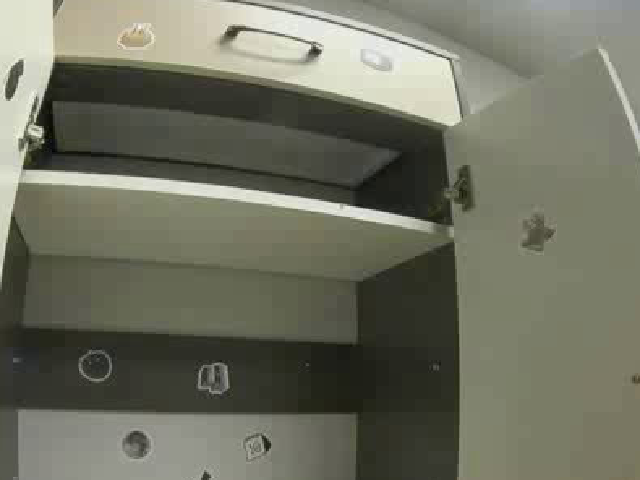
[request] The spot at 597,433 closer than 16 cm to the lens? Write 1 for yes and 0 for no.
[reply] 0
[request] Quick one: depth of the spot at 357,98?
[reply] 62 cm, roughly.
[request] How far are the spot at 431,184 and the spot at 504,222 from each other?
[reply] I'd say 18 cm.
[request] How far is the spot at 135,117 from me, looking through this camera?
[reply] It's about 65 cm away.
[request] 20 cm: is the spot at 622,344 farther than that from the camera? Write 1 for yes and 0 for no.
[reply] 1
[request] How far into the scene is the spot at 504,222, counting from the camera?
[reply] About 52 cm from the camera.
